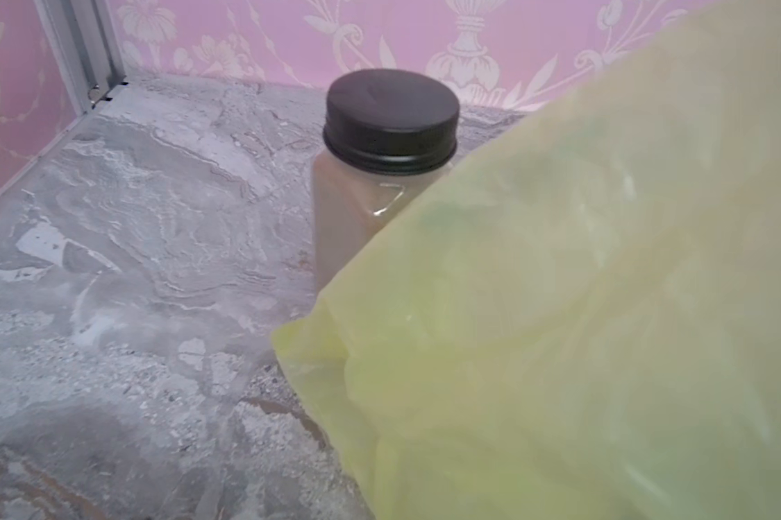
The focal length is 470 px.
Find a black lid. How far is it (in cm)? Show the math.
Location: (390, 129)
Endpoints: (326, 115), (456, 128)
Size in pixels = √((456 − 326)² + (128 − 115)²) = 131 px
Physical size ≈ 4.0 cm
Depth = focal length × physical size / size in pixels = 470 × 4.0 / 131 = 14.4 cm
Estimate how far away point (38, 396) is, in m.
0.184
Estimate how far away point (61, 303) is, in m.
0.216
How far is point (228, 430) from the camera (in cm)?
18.1
